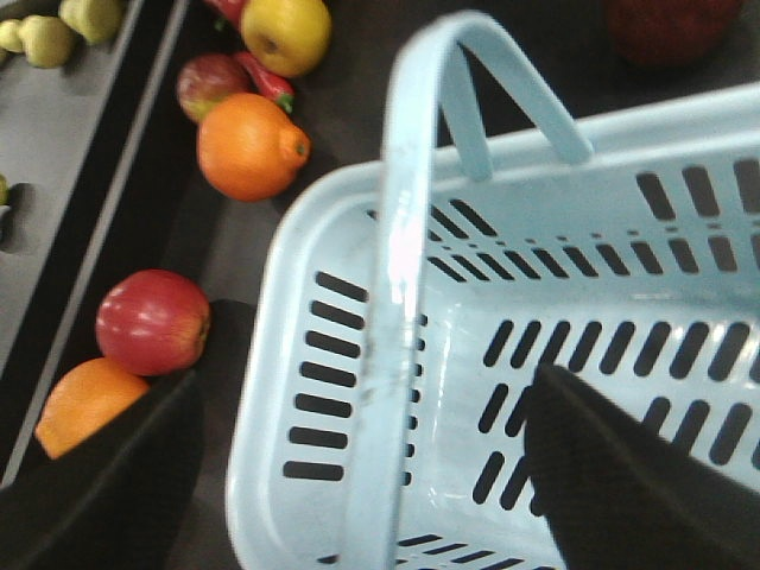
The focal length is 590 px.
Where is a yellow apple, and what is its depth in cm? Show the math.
Pixel: (286, 32)
Opposite edges: (242, 38), (329, 38)
Span in the image = 329 - 242 = 87 px
Actual span ~ 7.8 cm
Distance = focal length * actual span / span in the image = 590 * 7.8 / 87 = 52.9 cm
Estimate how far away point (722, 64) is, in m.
0.340
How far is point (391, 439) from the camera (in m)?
0.123
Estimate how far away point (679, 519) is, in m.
0.066
